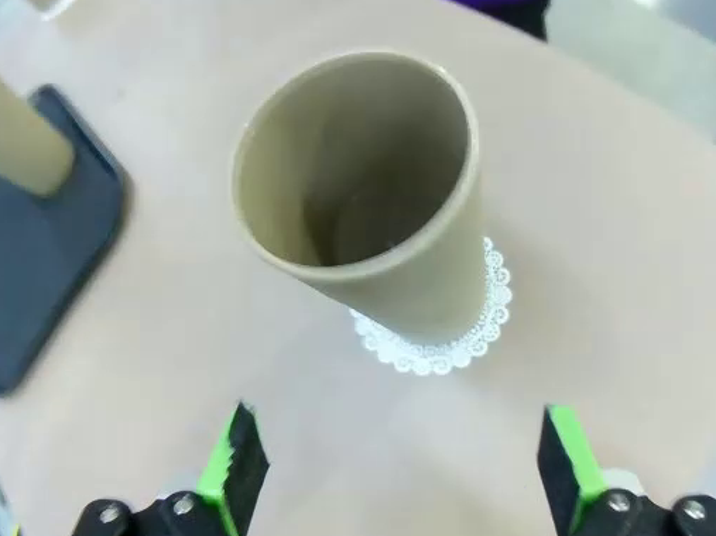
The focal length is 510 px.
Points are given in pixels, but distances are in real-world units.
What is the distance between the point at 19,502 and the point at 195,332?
10.23 inches

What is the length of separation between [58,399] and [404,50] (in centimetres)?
40.3

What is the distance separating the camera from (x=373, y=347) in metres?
0.301

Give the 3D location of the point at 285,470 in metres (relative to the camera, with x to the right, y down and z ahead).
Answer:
(-0.045, 0.123, 0.295)

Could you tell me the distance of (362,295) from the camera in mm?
165

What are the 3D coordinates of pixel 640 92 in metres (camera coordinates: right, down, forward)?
(0.791, -0.506, 1.241)

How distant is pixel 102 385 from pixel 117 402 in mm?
23

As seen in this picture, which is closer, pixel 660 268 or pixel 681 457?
pixel 681 457

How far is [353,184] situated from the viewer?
0.800 feet

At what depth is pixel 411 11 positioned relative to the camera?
0.382 metres

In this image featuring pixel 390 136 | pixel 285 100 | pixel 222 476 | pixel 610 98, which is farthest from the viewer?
pixel 610 98

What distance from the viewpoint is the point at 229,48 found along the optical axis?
1.446 ft

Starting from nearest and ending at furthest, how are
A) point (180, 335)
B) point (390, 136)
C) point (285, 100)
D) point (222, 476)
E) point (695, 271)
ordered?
1. point (222, 476)
2. point (285, 100)
3. point (390, 136)
4. point (695, 271)
5. point (180, 335)

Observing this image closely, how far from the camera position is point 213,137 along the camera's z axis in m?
0.405

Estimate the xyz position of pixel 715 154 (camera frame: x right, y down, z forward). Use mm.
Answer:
(224, -74, 263)

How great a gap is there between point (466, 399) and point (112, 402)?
266mm

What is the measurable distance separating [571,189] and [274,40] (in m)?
0.290

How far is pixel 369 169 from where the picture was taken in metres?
0.239

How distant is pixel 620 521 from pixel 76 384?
16.21 inches

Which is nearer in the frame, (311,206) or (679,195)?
(311,206)

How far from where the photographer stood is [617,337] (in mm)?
253

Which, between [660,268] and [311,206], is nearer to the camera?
[311,206]

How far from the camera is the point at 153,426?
1.107 ft
